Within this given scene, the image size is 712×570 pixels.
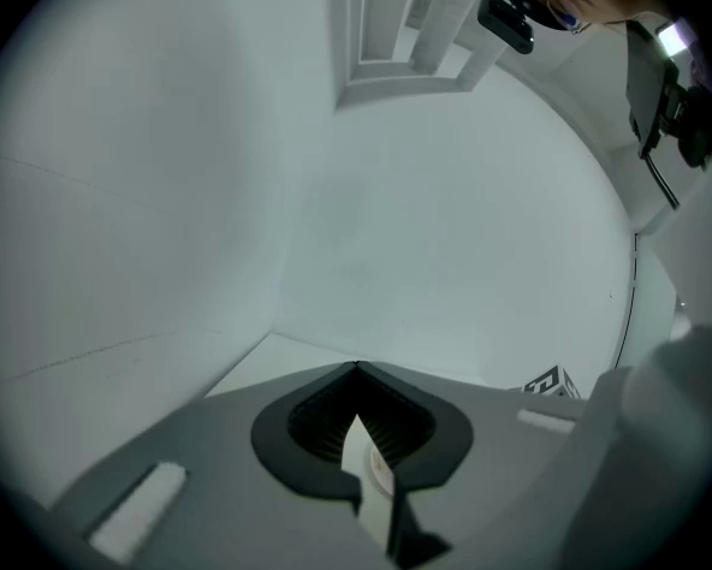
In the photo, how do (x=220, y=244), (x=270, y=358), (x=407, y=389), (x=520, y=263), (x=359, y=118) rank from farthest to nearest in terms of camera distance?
(x=520, y=263) > (x=359, y=118) > (x=270, y=358) > (x=220, y=244) > (x=407, y=389)

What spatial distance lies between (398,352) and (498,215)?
63.7 centimetres

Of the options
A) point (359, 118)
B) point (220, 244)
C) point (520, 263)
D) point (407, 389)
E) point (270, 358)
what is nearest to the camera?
point (407, 389)

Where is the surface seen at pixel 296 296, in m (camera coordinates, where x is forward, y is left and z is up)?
(0.548, 0.184, -0.036)

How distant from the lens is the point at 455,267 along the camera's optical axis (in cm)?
56.8

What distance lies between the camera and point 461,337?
0.597 meters

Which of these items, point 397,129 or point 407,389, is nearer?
point 407,389

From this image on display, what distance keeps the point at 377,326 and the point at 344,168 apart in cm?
51.8

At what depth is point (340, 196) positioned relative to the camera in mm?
525

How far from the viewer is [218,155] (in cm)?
17.5

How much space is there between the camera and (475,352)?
1.997ft

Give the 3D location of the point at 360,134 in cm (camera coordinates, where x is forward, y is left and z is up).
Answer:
(50.4, -1.2, 51.2)

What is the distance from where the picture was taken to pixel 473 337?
60.0 centimetres

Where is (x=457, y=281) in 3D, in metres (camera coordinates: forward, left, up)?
(0.574, -0.349, 0.008)

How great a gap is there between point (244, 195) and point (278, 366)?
1.253 feet

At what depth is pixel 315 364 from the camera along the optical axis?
1.530ft

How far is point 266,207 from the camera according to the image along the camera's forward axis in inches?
13.76

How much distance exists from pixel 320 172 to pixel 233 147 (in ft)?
1.186

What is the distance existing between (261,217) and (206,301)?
20.0 cm

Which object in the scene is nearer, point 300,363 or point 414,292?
point 300,363

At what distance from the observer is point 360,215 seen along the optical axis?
0.535m

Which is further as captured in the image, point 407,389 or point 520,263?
point 520,263

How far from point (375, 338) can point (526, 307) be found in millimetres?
671
